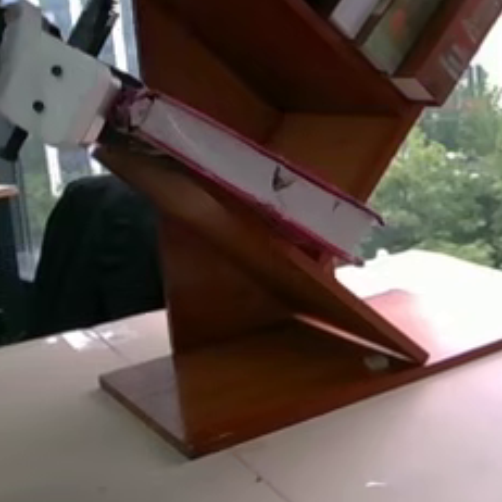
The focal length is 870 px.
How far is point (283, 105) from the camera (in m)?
0.62
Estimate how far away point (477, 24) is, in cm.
48.6
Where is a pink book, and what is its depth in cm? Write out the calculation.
Position in the image: (309, 209)
Edge pixels: (118, 102), (362, 241)
Apparent span = sqrt((362 - 118)^2 + (241 - 102)^2) = 281 px
Physical span: about 16.7 cm
Distance = focal length * physical span / apparent span = 870 * 16.7 / 281 = 51.7 cm
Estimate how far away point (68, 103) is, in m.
0.46
